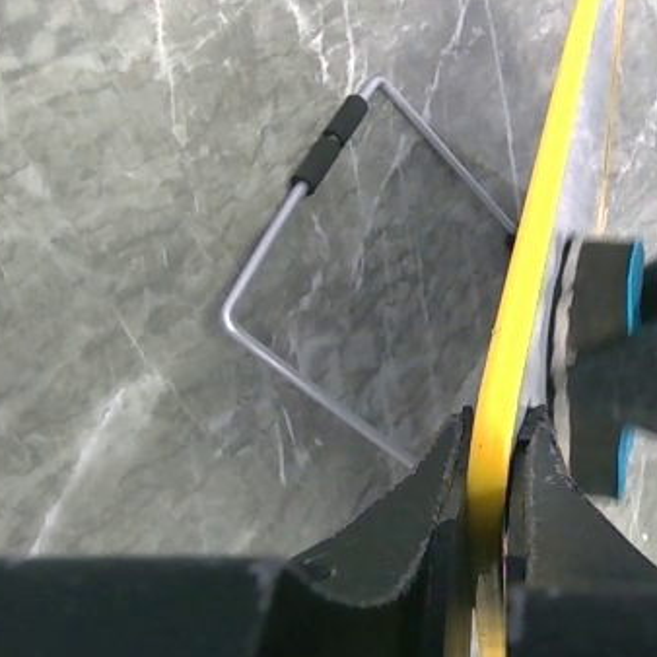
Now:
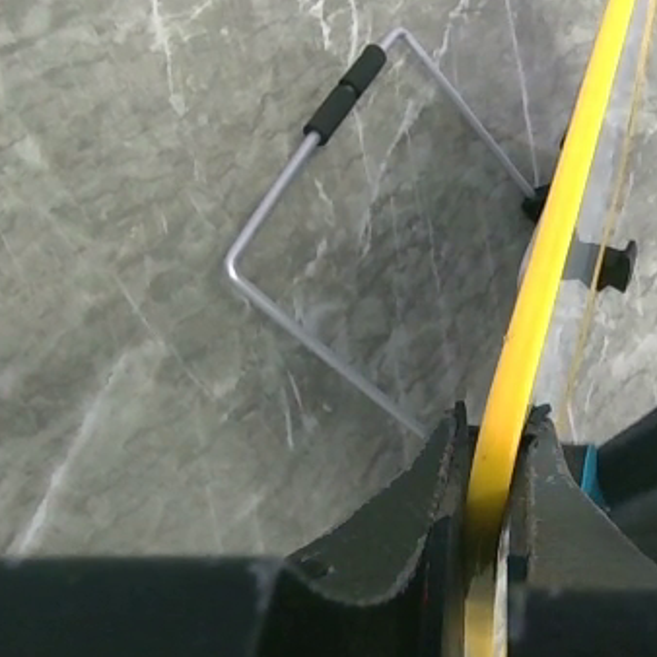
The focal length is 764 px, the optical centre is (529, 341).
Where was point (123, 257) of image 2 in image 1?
[122, 289]
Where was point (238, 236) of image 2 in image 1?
[237, 273]
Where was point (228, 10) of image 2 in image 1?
[231, 42]
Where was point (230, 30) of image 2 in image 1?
[232, 61]
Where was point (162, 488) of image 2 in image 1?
[156, 526]
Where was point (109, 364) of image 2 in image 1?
[106, 399]
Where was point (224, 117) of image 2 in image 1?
[225, 149]
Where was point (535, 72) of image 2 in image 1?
[519, 111]
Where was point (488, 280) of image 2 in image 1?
[473, 315]
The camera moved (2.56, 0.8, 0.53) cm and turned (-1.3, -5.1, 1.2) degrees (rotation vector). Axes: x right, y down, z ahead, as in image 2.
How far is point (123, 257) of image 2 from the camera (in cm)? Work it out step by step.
Same point in image 1: (122, 289)
Lens distortion: small
Without the rotation = (122, 289) rotated by (1.3, 5.1, -1.2) degrees = (204, 282)
Parallax in x = 204 - 123 = 81 px
Pixels from centre = 204 - 529 = -325 px
Depth = (focal length · move right - pixels from centre · move ahead) / parallax = (764 · 2.56 - (-325) · 0.53) / 81 = (1955.84 - (-172.25)) / 81 = 2128.09 / 81 = 26.3 cm
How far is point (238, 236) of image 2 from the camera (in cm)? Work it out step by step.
Same point in image 1: (237, 273)
Lens distortion: small
Without the rotation = (237, 273) rotated by (1.3, 5.1, -1.2) degrees = (311, 263)
Parallax in x = 311 - 238 = 73 px
Pixels from centre = 311 - 529 = -218 px
Depth = (focal length · move right - pixels from centre · move ahead) / parallax = (764 · 2.56 - (-218) · 0.53) / 73 = (1955.84 - (-115.54)) / 73 = 2071.38 / 73 = 28.4 cm
